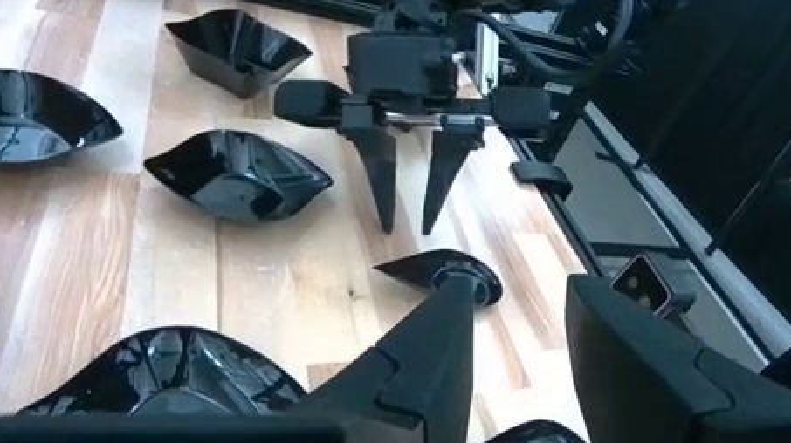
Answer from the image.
**Question:** In this wrist-cam shot, is the glossy black teardrop-shaped mini plate @ (x=4, y=115) on the left or the right side of the fingers?
**Answer:** My answer: left.

**Question:** How much does the wrist need to advance for the fingertips to be even with the glossy black teardrop-shaped mini plate @ (x=4, y=115)?
**Answer:** Close to 23.5 cm.

